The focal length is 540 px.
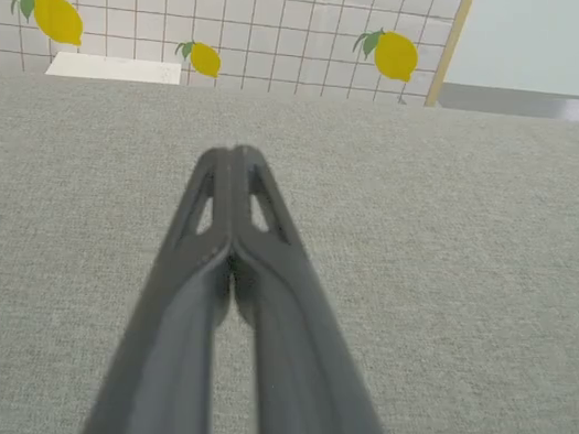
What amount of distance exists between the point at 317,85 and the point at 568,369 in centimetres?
75.9

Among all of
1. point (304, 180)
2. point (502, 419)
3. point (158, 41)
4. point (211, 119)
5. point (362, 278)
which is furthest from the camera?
point (158, 41)

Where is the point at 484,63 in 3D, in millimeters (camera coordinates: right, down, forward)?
(422, -337, 1194)

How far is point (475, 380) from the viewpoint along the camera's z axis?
0.252 metres

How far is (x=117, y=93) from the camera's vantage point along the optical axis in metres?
0.388

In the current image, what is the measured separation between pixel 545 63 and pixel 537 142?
0.890 meters

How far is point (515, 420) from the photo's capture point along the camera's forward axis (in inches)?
9.53

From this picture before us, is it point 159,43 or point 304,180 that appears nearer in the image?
point 304,180

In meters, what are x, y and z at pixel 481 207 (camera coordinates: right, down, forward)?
(0.115, -0.008, 0.349)

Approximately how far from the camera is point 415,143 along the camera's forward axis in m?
0.406

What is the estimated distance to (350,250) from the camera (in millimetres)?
295

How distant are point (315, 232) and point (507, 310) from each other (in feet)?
0.322

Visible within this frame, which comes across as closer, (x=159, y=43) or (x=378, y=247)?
(x=378, y=247)

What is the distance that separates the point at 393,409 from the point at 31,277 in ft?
0.537

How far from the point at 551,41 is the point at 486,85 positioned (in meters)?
0.155

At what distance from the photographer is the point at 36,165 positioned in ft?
0.975

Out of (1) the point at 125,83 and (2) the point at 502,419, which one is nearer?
(2) the point at 502,419

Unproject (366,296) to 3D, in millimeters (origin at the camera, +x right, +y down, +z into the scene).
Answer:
(35, 37, 273)

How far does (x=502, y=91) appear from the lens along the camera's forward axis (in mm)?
1251

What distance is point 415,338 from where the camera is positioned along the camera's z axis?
261 millimetres

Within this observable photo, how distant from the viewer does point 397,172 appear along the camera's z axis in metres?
0.364

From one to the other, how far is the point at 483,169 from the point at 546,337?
0.468 feet

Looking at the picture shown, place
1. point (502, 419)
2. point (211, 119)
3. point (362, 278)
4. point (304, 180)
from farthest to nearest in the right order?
1. point (211, 119)
2. point (304, 180)
3. point (362, 278)
4. point (502, 419)
